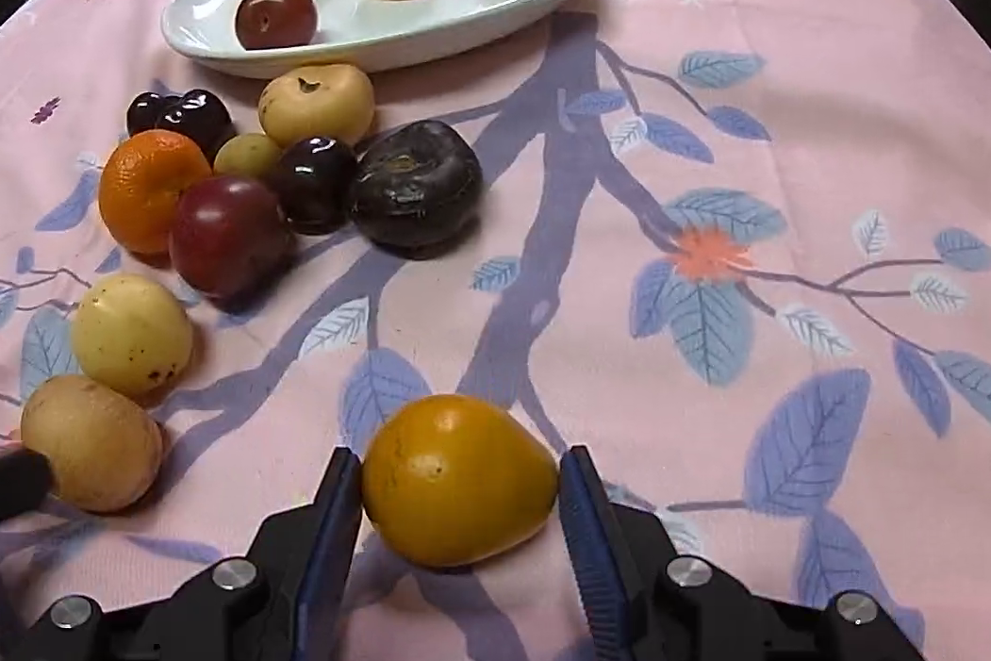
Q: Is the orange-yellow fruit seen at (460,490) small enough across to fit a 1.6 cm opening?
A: Nope
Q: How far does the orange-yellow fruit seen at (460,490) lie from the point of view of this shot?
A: Maybe 10.9 cm.
